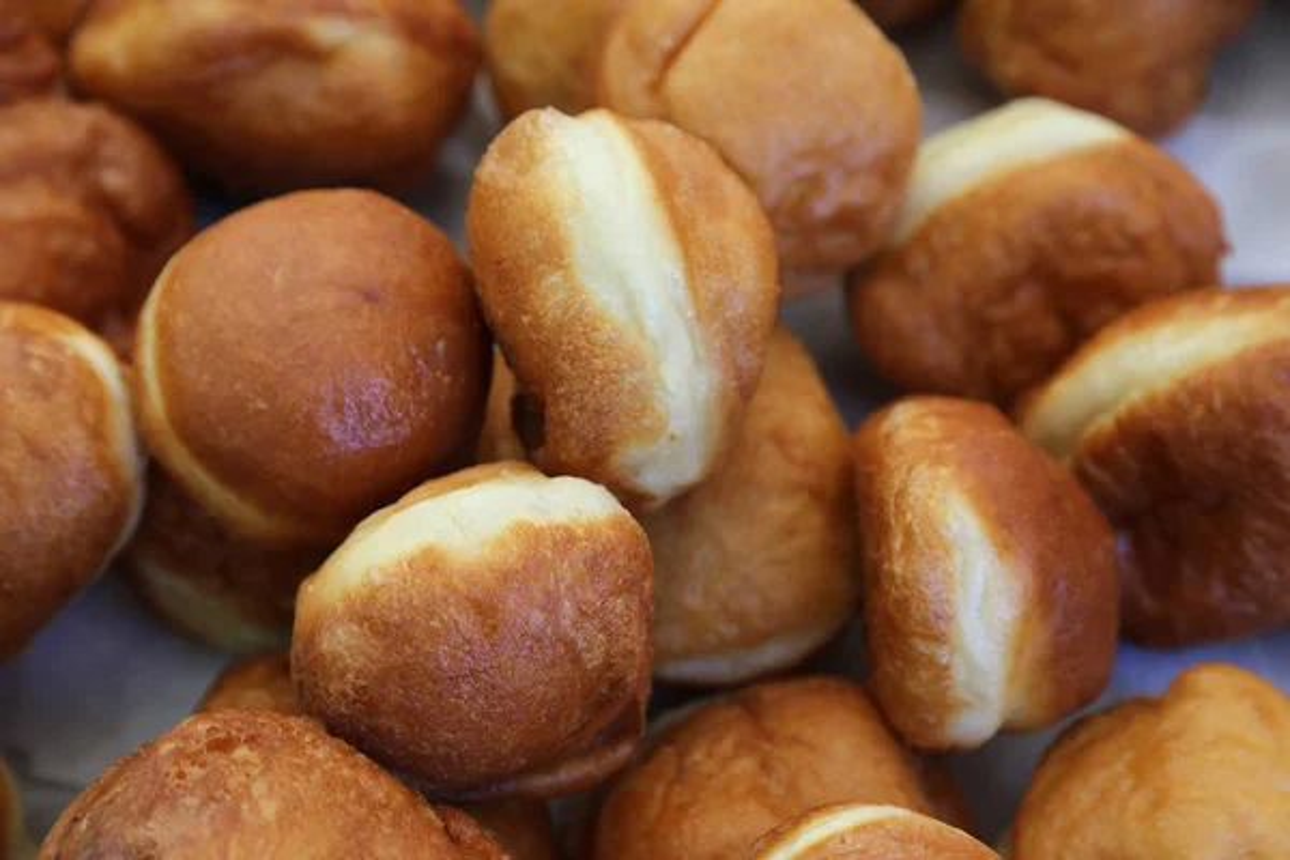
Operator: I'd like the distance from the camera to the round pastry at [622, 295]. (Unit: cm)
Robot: about 34.6cm
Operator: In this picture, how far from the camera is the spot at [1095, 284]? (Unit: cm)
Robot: about 42.4cm
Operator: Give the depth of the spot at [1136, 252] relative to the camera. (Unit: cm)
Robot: about 42.1cm
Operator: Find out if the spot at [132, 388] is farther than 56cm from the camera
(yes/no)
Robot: no
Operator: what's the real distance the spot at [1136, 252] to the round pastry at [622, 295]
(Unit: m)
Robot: about 0.136m
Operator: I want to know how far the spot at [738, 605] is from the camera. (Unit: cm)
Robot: about 39.1cm
